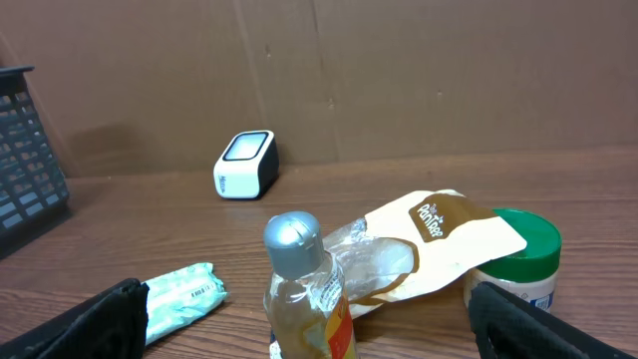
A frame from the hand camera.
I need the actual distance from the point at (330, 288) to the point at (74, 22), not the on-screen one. roughly 82.5 centimeters
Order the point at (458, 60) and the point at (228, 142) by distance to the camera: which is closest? the point at (458, 60)
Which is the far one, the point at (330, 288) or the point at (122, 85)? the point at (122, 85)
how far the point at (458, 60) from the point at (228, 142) roughly 47.5 centimeters
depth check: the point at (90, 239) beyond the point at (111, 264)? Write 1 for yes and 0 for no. 1
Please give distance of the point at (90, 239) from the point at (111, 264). roughly 12.1 centimeters
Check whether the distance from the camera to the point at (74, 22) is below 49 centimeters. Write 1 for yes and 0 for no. 0
